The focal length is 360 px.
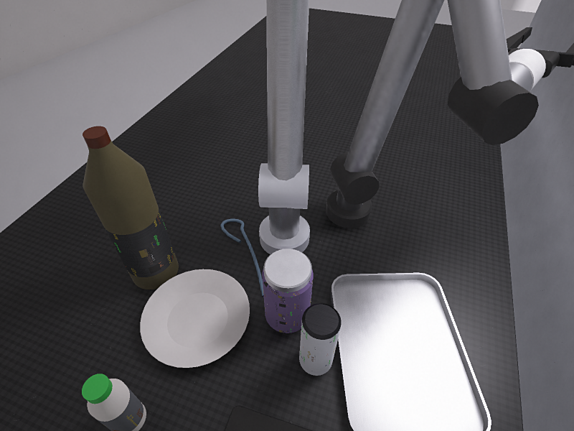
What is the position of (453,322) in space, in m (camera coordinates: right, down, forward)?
(0.280, 0.180, 0.603)

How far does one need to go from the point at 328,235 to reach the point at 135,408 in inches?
18.01

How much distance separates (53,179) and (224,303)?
168.0 centimetres

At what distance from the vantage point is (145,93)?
8.220 feet

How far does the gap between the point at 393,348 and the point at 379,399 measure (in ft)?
0.28

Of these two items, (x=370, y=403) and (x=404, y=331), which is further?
(x=404, y=331)

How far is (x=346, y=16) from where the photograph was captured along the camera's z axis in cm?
172.6

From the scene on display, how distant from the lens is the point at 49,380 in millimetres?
555

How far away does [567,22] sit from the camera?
3.753ft

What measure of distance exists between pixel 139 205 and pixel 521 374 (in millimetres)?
925

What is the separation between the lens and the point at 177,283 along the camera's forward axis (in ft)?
2.16

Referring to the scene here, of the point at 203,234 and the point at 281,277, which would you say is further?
the point at 203,234

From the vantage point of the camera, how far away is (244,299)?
631mm

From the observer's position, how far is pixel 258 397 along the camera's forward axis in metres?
0.54

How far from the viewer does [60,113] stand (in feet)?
7.62

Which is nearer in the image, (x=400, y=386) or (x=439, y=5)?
(x=439, y=5)

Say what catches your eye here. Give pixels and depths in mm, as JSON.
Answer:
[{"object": "tray", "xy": [403, 356], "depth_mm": 580}, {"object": "bottle", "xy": [128, 210], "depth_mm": 527}]

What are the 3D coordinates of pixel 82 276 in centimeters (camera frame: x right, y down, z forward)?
(-39.1, 11.6, 68.8)
